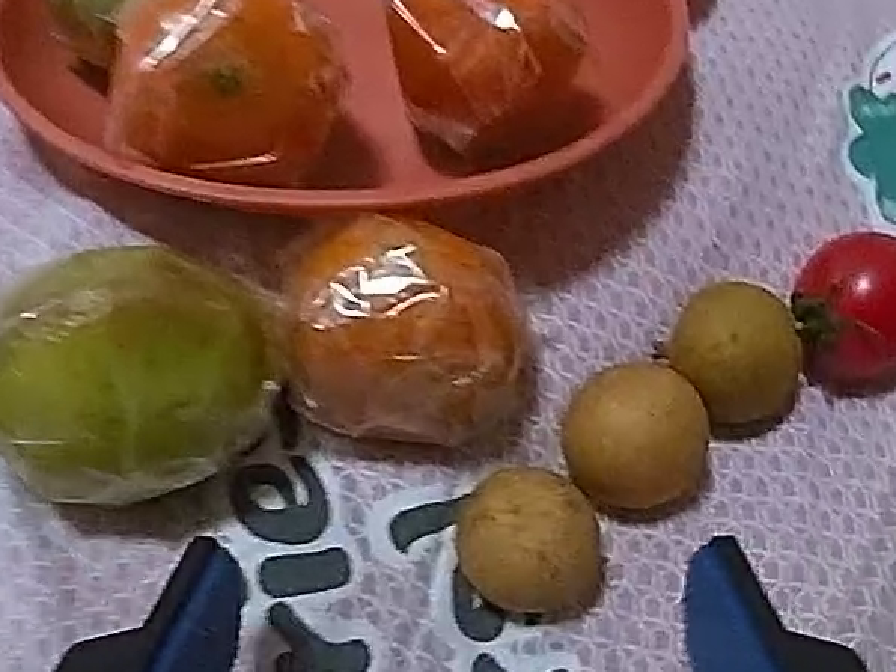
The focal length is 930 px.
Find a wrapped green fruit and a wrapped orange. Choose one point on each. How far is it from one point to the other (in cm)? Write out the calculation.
Wrapped green fruit: at (124, 372), depth ≈ 12.5 cm
Wrapped orange: at (407, 347), depth ≈ 13.8 cm
Gap across the image ≈ 4.0 cm
Depth gap = 13.8 - 12.5 = 1.3 cm
Straight-line distance = √(gap across the image² + depth gap²) = √(4.0² + 1.3²) = 4.2 cm
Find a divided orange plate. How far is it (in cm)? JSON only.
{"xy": [640, 98], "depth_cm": 16.6}
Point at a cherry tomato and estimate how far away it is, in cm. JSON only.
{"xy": [869, 309], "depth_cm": 16.1}
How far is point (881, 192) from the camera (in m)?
0.193
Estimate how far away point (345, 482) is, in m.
0.152
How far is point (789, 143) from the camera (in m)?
0.194
